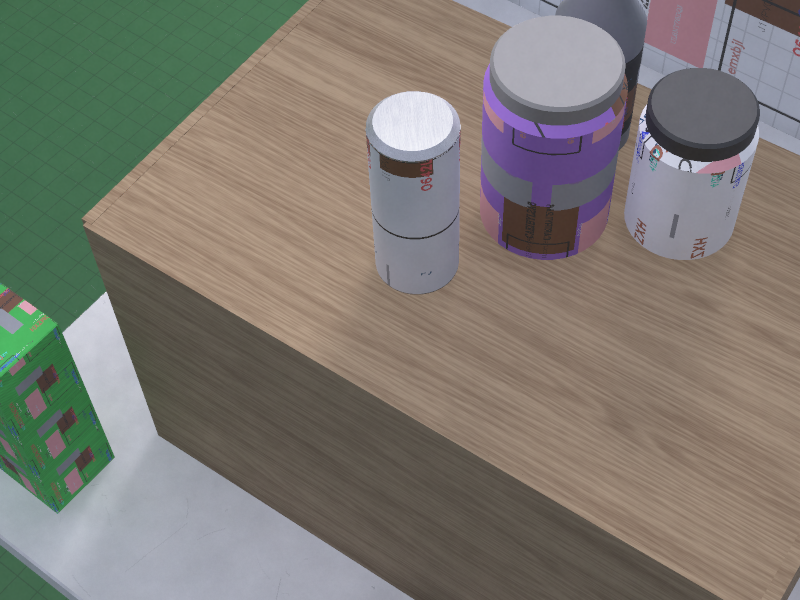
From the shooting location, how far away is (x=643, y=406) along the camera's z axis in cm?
78.9

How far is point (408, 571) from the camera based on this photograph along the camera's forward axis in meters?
0.983

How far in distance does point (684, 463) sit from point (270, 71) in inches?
16.16

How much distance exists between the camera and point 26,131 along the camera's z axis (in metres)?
2.405

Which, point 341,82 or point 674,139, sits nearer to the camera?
point 674,139

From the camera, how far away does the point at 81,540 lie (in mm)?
1057

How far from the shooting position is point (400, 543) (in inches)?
37.45

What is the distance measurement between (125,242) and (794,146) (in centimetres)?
69.2

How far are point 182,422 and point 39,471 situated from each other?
4.47 inches

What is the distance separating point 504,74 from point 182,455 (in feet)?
1.603

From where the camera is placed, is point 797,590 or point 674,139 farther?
point 797,590

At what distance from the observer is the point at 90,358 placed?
1.156m

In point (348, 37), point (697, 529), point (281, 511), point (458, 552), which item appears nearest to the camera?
point (697, 529)

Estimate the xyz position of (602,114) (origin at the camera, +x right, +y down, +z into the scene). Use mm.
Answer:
(115, -105, 757)

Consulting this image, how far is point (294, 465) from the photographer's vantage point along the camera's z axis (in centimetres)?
96.7

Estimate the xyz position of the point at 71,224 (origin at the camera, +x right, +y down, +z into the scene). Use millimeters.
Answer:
(-560, -129, 2277)

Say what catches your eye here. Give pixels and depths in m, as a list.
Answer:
- jar (691, 163): 0.775 m

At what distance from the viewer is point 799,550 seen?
0.733 metres
